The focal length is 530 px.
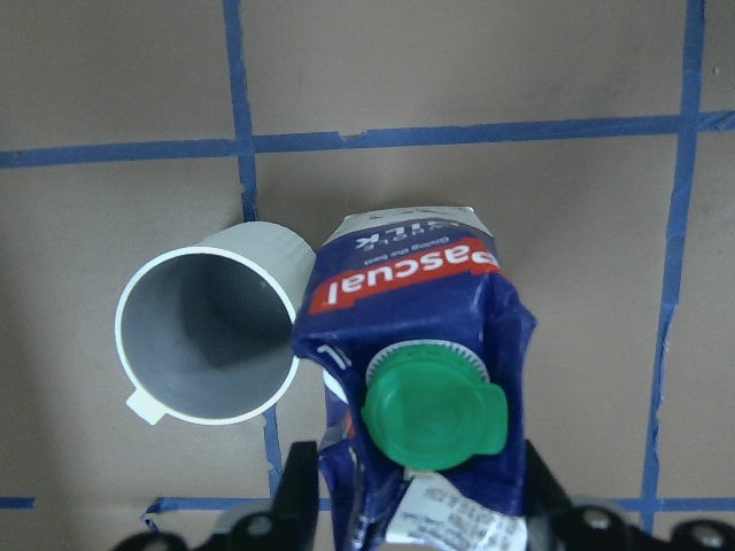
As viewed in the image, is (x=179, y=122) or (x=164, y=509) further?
(x=164, y=509)

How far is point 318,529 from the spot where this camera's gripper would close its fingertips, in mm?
247

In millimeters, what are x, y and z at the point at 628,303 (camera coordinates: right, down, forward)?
(153, 17, 315)

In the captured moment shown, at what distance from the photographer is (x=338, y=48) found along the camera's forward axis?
0.291 meters

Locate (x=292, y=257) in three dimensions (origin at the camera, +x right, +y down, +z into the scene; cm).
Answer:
(-3.9, -0.9, 27.1)

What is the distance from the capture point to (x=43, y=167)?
0.319 metres

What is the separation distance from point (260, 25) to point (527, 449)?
0.256m

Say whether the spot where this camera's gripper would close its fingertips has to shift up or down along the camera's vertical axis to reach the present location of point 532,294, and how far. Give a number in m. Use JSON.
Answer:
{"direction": "up", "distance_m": 0.046}

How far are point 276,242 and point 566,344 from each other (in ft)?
0.604

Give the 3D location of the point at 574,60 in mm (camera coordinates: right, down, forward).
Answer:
(109, -115, 285)

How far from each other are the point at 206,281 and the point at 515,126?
20.0 centimetres

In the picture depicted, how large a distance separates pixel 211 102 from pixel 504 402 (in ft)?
0.816

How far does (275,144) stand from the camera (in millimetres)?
306

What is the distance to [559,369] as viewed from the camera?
1.075ft

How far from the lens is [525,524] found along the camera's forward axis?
13.5cm

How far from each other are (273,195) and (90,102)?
11.8cm

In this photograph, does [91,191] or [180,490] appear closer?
[91,191]

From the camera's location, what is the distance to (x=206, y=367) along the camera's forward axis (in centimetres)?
28.5

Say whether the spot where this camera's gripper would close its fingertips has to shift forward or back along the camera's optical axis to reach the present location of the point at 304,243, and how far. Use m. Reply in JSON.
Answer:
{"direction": "forward", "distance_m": 0.150}

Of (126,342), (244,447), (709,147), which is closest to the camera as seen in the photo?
(126,342)

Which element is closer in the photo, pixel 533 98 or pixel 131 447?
pixel 533 98

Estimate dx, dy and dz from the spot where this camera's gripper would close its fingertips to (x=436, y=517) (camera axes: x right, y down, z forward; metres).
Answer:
(0.005, 0.004, -0.025)

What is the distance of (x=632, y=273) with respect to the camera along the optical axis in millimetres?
311

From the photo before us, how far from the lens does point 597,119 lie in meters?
0.291

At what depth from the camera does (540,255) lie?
31.1 cm

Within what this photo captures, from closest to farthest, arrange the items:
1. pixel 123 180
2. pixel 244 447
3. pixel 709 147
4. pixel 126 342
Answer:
pixel 126 342 → pixel 709 147 → pixel 123 180 → pixel 244 447

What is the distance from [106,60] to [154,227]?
97mm
